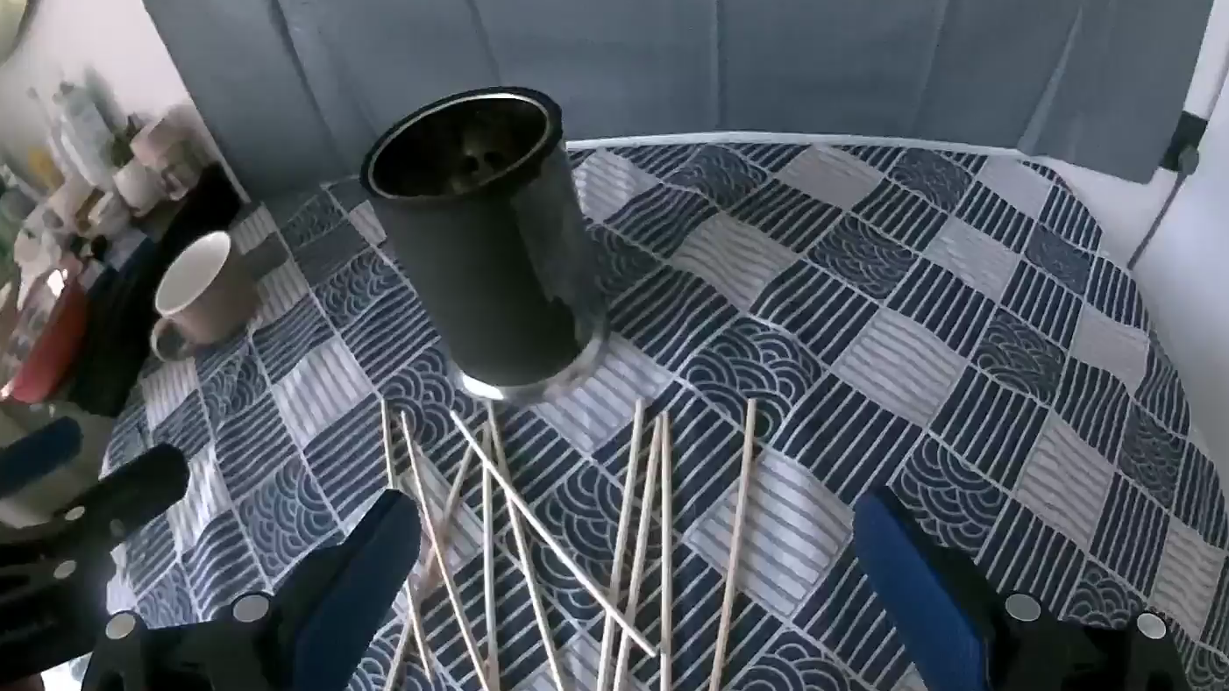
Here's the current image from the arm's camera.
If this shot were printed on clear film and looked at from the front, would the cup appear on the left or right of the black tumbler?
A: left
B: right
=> A: left
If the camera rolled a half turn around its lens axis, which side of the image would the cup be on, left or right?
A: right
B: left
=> A: right
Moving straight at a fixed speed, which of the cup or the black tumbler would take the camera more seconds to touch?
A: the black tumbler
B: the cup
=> B: the cup
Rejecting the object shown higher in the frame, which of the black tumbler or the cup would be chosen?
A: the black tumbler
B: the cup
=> B: the cup
